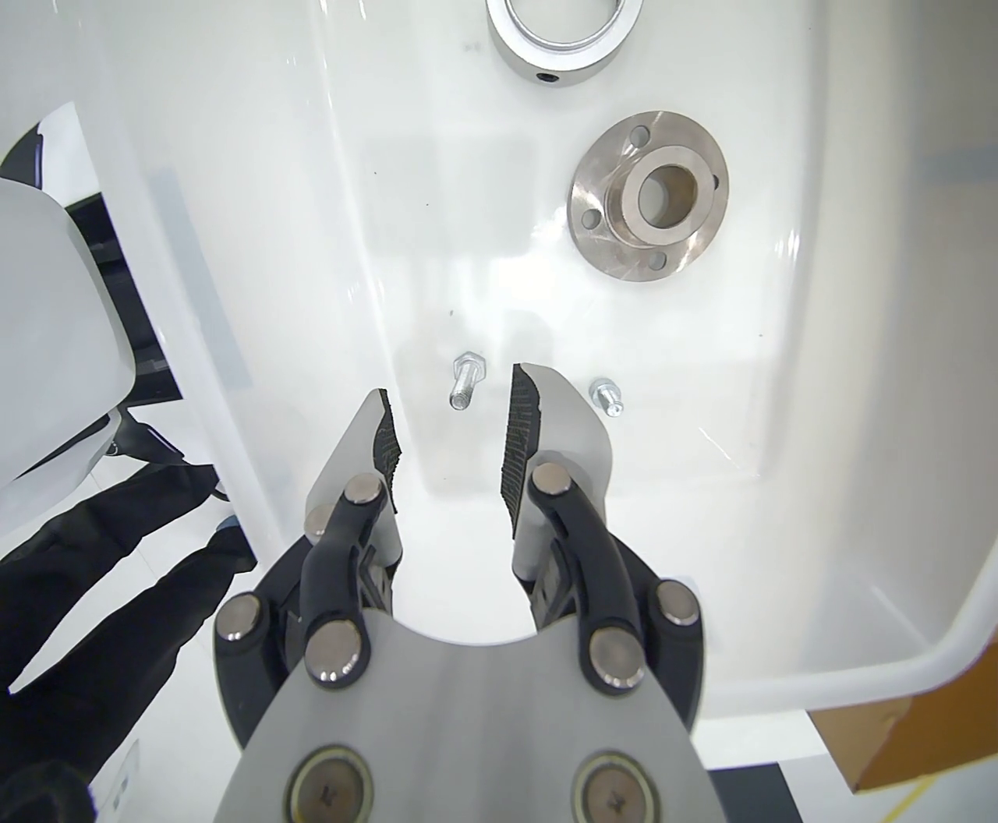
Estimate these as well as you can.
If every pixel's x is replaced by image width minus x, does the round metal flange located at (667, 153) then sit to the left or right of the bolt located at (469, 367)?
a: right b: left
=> b: left
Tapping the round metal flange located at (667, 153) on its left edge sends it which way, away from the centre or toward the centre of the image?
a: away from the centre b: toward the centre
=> a: away from the centre
